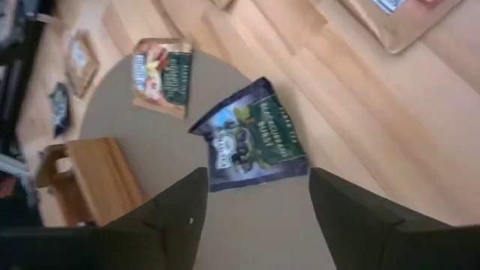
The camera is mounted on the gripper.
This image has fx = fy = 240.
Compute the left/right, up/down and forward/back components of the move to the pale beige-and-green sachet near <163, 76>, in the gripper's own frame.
Go 77 mm left, 30 mm up and 123 mm forward.

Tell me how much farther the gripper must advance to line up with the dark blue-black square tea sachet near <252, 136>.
Looks like 56 mm.

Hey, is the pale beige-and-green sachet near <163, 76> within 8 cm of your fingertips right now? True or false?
false

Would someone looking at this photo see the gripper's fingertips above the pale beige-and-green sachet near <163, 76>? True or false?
False.

